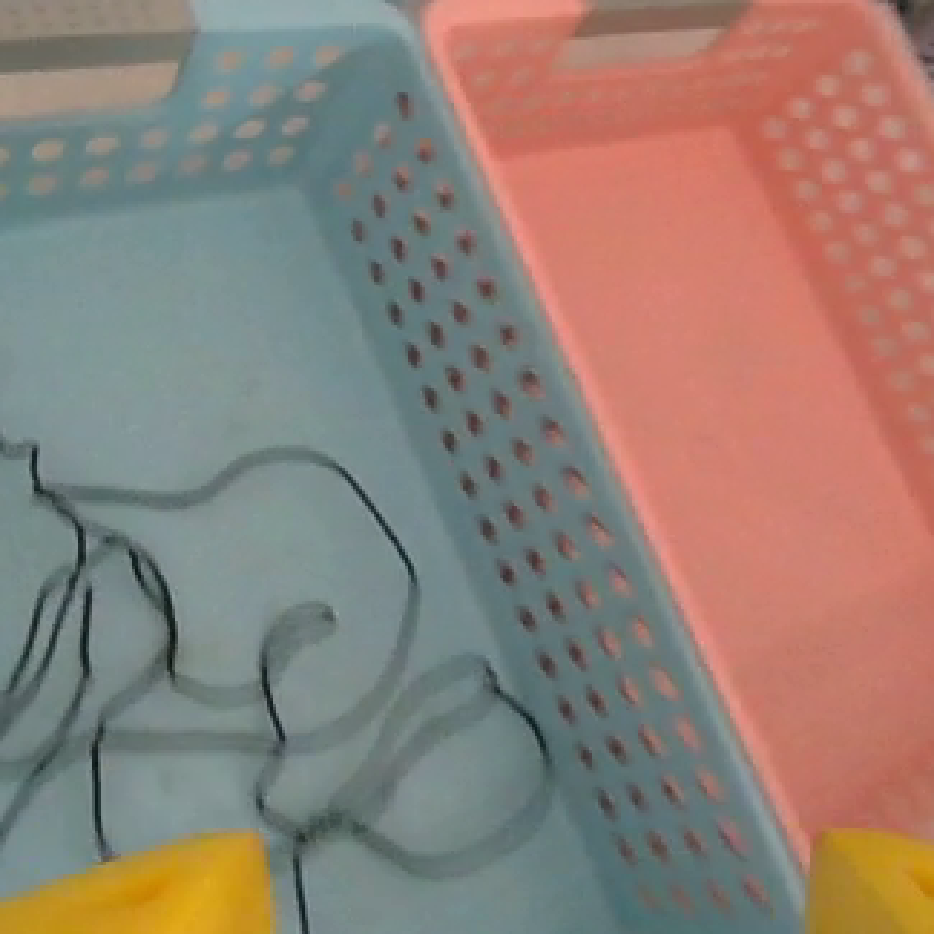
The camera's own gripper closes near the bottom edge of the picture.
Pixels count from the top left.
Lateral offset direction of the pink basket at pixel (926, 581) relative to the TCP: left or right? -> Right, that's it.
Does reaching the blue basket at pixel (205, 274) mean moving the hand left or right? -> Left, no doubt.
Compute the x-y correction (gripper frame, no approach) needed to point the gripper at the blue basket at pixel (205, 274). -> To center the blue basket at pixel (205, 274) on the tool axis, the gripper moves 0.100 m to the left and 0.028 m down.
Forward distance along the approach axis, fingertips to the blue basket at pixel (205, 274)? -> I'd say 0.271 m.
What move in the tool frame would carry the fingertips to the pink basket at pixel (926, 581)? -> The gripper should go 0.162 m to the right, 0.172 m down and 0.323 m forward.
